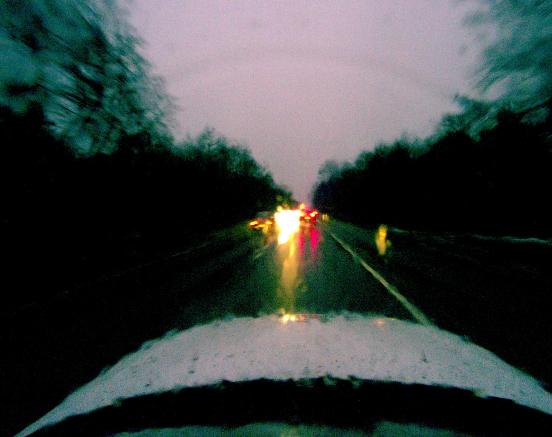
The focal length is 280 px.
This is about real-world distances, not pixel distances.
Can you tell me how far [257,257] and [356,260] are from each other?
333 centimetres

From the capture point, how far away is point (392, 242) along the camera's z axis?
9003 millimetres

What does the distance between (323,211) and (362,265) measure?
1226 inches

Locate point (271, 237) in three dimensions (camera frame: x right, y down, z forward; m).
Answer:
(-0.37, 1.48, 22.57)

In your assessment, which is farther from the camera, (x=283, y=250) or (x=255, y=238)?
(x=255, y=238)

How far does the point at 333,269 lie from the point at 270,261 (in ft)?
6.72

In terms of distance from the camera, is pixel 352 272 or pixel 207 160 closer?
pixel 352 272

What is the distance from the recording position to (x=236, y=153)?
4868 centimetres

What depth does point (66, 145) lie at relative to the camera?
14.6m

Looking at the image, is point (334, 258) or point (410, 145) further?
point (410, 145)

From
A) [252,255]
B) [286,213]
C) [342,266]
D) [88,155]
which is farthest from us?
[286,213]

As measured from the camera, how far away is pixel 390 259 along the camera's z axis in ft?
28.7

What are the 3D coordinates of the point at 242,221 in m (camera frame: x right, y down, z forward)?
(-5.31, 0.38, 44.97)

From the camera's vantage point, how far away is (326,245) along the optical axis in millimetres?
11888

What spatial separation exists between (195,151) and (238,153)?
854cm

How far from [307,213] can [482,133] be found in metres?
14.1

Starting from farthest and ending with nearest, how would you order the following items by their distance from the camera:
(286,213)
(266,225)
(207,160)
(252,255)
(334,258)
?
(286,213) > (207,160) > (266,225) > (252,255) > (334,258)

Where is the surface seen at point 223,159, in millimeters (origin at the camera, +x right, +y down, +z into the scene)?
(-8535, -9453, 46470)

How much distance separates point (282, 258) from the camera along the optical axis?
901 cm

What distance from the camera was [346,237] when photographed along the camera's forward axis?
615 inches

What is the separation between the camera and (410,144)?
24.1 metres

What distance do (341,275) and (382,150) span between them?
26.3 metres

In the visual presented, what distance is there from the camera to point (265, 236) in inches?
884
